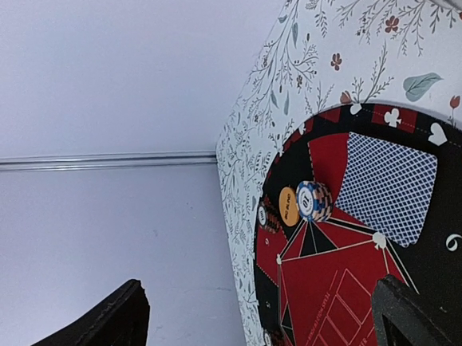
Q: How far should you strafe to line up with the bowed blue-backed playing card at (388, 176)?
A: right by 9.5 centimeters
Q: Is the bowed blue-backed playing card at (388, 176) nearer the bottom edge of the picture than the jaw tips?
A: no
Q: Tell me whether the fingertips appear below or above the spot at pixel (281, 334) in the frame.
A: above
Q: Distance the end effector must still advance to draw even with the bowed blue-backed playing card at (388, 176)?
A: 9.6 centimeters
